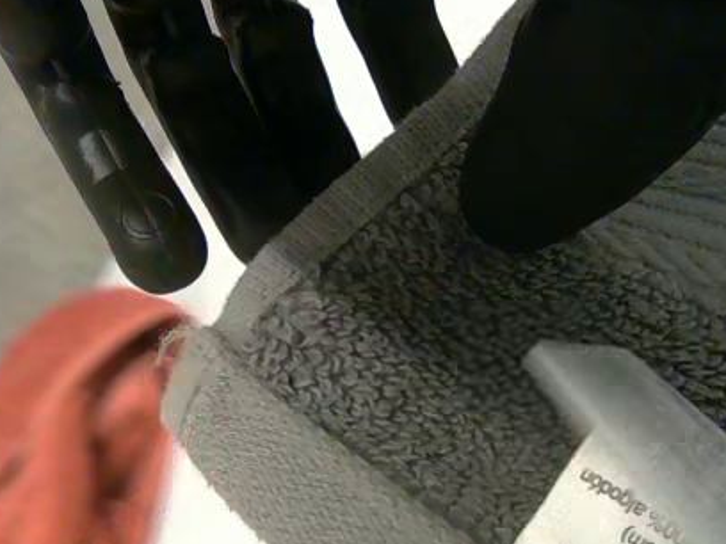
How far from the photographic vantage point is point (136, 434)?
33.3cm

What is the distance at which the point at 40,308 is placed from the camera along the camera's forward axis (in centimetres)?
57.8

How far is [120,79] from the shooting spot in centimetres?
56.0

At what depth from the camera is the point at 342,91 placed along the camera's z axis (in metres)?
0.36

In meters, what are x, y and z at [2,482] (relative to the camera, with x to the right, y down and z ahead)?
(-0.167, 0.098, 0.317)

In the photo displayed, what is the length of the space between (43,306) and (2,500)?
0.979 ft

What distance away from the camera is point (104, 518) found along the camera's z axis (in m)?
0.32

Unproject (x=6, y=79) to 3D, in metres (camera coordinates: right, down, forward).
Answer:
(-0.273, -0.148, 0.525)

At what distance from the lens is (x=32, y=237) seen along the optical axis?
0.56 metres

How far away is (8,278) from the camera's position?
56.0 cm

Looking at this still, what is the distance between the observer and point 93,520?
0.31 meters

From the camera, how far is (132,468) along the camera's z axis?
1.117 feet

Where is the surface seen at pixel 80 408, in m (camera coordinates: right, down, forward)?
(-0.132, 0.064, 0.323)
